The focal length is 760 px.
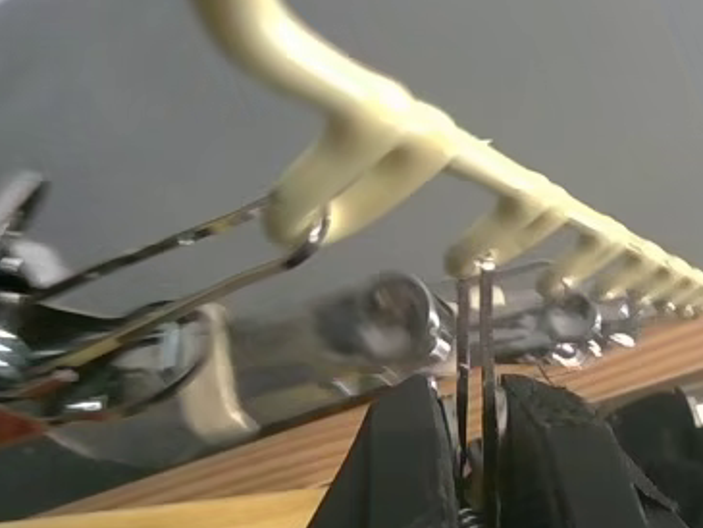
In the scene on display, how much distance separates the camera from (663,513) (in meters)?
0.069

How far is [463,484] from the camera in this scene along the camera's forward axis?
89 mm

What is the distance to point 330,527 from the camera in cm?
6.9

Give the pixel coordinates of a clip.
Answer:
(472,336)

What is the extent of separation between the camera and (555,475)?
0.229ft

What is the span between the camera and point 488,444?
8.8 centimetres

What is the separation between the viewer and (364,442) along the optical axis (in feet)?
0.255

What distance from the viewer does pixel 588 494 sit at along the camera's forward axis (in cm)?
6.7

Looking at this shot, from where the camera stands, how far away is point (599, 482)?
0.069 metres

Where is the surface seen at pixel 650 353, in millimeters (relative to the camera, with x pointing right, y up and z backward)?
(201, -60, -501)
